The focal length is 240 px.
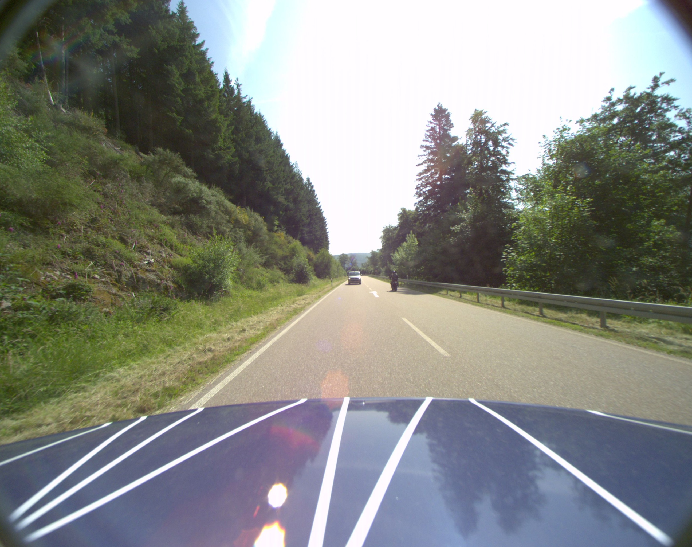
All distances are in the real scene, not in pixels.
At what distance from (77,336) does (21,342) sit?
1.14 m

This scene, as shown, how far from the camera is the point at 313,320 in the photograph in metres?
9.09

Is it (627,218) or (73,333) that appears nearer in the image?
(73,333)

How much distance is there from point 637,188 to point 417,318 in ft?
50.8

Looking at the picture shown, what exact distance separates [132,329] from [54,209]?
18.2ft

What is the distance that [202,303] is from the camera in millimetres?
10586

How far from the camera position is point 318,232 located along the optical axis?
78902 mm

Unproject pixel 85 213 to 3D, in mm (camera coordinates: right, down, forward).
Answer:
(-9182, -2179, 8504)

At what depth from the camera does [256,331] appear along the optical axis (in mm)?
7443

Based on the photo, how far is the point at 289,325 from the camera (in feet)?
27.5

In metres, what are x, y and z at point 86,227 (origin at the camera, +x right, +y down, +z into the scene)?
(-10.46, -1.96, 9.74)

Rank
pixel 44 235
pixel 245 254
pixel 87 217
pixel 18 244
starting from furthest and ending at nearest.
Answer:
1. pixel 245 254
2. pixel 87 217
3. pixel 44 235
4. pixel 18 244

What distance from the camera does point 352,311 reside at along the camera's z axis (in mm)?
10841

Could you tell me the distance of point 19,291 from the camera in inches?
234

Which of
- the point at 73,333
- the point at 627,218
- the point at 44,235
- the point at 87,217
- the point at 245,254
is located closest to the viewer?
the point at 73,333

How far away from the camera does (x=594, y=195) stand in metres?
14.8

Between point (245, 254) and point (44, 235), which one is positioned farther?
point (245, 254)

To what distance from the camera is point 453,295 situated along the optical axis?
1576 centimetres

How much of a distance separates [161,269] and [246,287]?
5735mm

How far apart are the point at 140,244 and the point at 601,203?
24.7 meters

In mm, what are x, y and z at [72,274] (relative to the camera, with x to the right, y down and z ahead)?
(-8283, -41, 7326)

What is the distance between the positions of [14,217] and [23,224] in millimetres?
300
